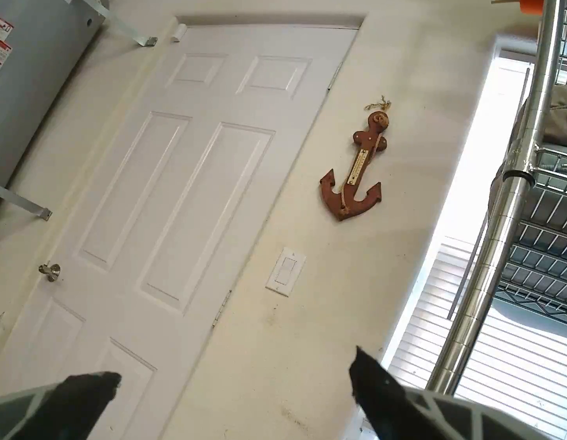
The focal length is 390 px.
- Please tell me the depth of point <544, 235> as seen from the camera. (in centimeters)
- 47.9 cm
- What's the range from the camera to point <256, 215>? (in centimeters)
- 112.2 cm
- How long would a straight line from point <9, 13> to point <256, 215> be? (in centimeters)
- 129.5 cm
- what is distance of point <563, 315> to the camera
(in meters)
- 0.660 m
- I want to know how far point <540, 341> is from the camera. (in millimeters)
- 783 mm
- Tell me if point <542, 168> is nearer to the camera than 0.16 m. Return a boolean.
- false
